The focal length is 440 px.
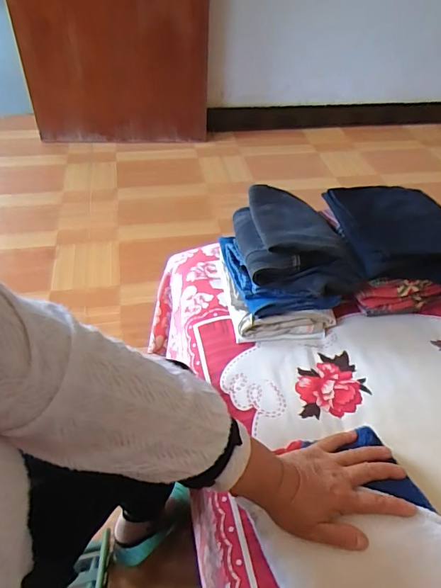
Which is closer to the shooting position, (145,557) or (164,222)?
(145,557)

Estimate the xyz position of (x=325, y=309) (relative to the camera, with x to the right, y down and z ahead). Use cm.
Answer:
(16.9, 2.4, 69.9)

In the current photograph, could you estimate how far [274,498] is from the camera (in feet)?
1.447

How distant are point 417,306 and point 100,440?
1.871 ft

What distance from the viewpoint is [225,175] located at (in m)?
1.865

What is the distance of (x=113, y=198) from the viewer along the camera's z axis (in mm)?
1694

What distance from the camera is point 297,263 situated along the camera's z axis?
0.663 m

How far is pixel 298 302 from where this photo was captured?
684 mm

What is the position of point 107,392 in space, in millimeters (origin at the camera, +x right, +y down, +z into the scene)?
(-91, 79, 349)

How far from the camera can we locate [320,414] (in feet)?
1.974

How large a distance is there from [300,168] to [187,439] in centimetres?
175.3

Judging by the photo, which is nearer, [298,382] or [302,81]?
[298,382]

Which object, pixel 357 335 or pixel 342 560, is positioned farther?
pixel 357 335

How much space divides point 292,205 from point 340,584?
53.8 cm

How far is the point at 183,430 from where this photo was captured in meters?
0.390

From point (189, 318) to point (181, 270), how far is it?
0.393 ft

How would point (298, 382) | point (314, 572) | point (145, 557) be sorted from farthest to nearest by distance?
point (145, 557)
point (298, 382)
point (314, 572)

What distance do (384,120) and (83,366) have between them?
2.224 m

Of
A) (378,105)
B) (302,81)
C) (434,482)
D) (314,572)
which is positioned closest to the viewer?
(314,572)

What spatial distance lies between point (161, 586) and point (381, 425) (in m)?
0.558

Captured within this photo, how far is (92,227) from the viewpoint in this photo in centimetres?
156.6

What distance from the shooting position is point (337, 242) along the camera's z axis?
65.9 centimetres

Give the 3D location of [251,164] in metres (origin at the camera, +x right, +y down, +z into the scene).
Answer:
(0.138, -0.583, 1.952)
